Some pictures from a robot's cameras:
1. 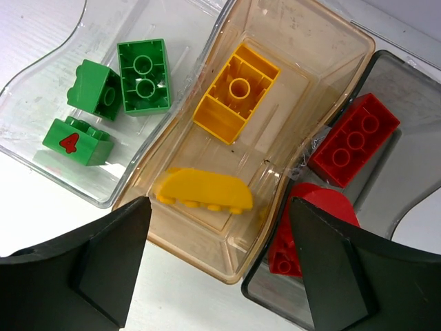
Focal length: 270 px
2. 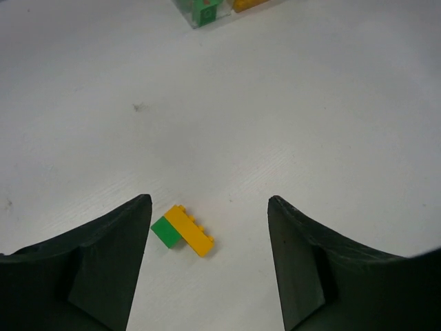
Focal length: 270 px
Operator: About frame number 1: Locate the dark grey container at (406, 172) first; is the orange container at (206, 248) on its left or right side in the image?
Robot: Left
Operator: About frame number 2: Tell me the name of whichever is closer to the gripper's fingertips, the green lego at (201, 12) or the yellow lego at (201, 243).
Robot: The yellow lego
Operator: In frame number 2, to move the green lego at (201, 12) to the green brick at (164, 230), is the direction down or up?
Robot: Down
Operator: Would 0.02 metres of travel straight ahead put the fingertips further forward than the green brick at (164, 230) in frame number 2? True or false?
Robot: False
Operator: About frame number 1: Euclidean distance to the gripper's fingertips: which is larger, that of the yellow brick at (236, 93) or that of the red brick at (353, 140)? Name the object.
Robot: The red brick
